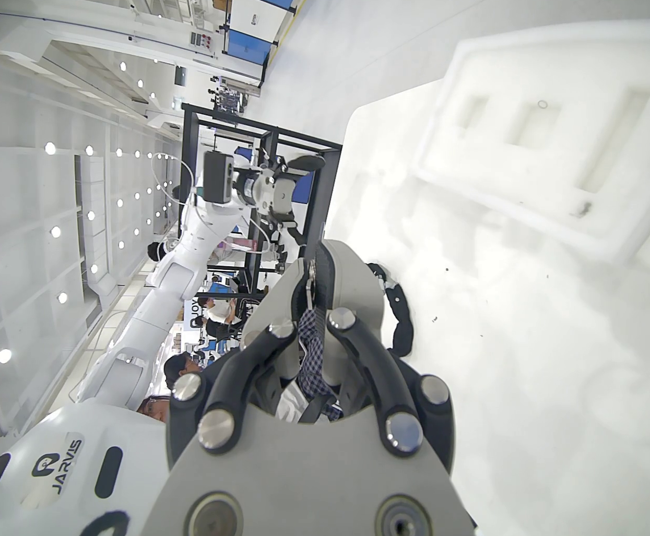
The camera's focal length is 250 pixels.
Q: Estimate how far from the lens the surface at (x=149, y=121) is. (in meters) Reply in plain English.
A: The surface at (x=149, y=121) lies at roughly 5.48m from the camera.
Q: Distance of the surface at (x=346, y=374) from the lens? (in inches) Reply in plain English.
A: Relative to the camera, the surface at (x=346, y=374) sits at a depth of 4in.
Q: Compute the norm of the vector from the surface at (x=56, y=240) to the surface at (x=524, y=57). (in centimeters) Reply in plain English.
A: Measured in 3D, the distance from the surface at (x=56, y=240) to the surface at (x=524, y=57) is 589cm.
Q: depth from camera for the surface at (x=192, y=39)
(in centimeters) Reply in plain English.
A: Measured from the camera, the surface at (x=192, y=39) is 360cm away.
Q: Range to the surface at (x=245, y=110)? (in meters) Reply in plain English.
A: Measured from the camera, the surface at (x=245, y=110) is 5.52m away.
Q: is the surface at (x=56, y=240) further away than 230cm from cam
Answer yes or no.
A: Yes.
